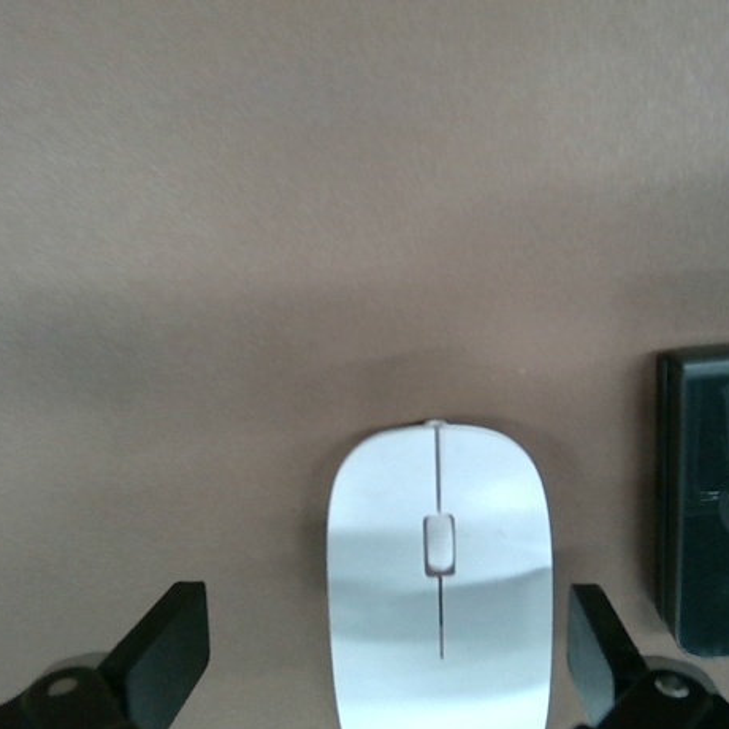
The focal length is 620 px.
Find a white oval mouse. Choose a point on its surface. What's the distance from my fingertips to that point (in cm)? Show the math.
Where the fingertips would meet: at (388, 619), depth ≈ 16.4 cm
White oval mouse: at (438, 523), depth ≈ 14.9 cm
Ahead = object depth − fingertip depth = 14.9 − 16.4 = -1.5 cm
Right of the fingertips ≈ 1.3 cm
Down from the fingertips ≈ -2.9 cm
Distance = √(ahead² + right² + down²) = √((-1.5)² + 1.3² + (-2.9)²) = 3.5 cm
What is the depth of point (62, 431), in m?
0.16
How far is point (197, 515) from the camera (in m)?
0.17
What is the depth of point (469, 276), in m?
0.15
